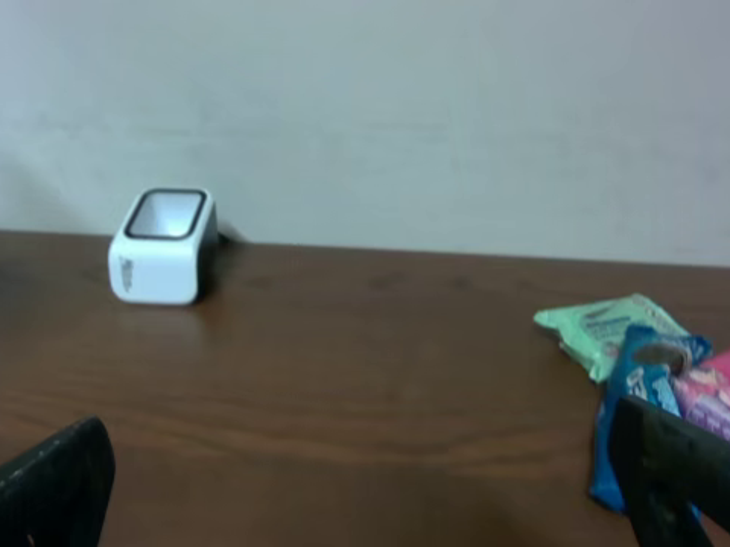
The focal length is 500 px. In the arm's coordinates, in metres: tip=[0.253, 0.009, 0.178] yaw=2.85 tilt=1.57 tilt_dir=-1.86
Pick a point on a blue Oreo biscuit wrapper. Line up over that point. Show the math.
Blue Oreo biscuit wrapper: at (657, 356)
Spot straight below the gripper: below the image
Error right in the image ≈ 0.231 m
Error up in the image ≈ 0.230 m
Image right, in the arm's axes = (cos(yaw), sin(yaw)) = (cos(2.85), sin(2.85)) = (-0.958, 0.287)
Image up, in the arm's axes = (-sin(yaw), cos(yaw)) = (-0.287, -0.958)
Move = error right · image right + error up · image up = 0.231 · (-0.958, 0.287) + 0.230 · (-0.287, -0.958) = (-0.287, -0.154) m
New position = tip + move = (0.253, 0.009) + (-0.287, -0.154) = (-0.034, -0.145) m
Distance to move = √((-0.287)² + (-0.154)²) = 0.326 m
Lined up already (within 0.02 m)? 0.326 ≥ 0.02, so no
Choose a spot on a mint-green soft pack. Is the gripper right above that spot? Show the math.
Mint-green soft pack: at (592, 324)
Spot straight below the gripper: below the image
Error right in the image ≈ 0.217 m
Error up in the image ≈ 0.300 m
Image right, in the arm's axes = (cos(yaw), sin(yaw)) = (cos(2.85), sin(2.85)) = (-0.958, 0.287)
Image up, in the arm's axes = (-sin(yaw), cos(yaw)) = (-0.287, -0.958)
Move = error right · image right + error up · image up = 0.217 · (-0.958, 0.287) + 0.300 · (-0.287, -0.958) = (-0.294, -0.225) m
New position = tip + move = (0.253, 0.009) + (-0.294, -0.225) = (-0.041, -0.216) m
Distance to move = √((-0.294)² + (-0.225)²) = 0.370 m
Lined up (within 0.02 m)? 0.370 ≥ 0.02, so no
